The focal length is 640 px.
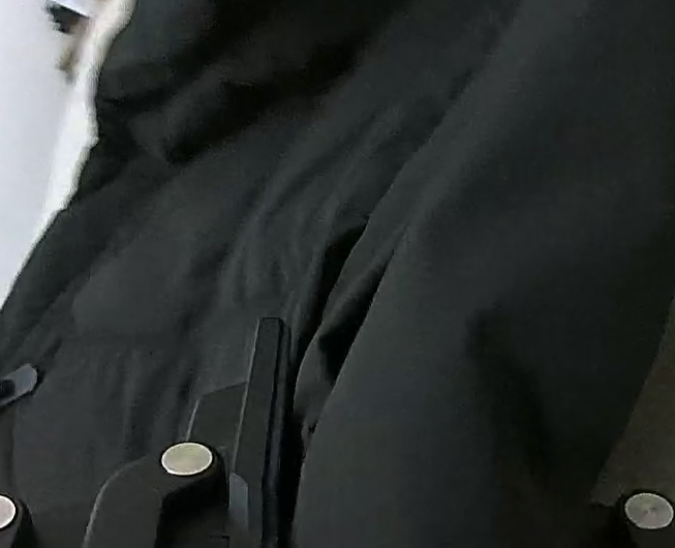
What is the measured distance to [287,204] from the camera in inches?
11.99

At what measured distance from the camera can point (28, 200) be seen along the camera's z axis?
4.870ft

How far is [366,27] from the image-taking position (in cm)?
30.0

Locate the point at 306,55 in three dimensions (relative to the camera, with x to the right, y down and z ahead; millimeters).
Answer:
(-16, -113, 317)

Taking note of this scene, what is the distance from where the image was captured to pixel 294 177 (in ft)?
1.017

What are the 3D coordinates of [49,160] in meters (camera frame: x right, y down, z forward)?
(-0.758, -0.280, 1.531)

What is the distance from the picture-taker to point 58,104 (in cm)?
155.6

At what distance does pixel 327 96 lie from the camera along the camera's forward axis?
12.79 inches

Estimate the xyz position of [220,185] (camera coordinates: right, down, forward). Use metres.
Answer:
(-0.068, -0.051, 0.364)

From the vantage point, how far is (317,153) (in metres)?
0.303

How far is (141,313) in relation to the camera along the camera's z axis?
1.126 ft

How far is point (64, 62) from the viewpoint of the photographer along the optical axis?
1.530 metres
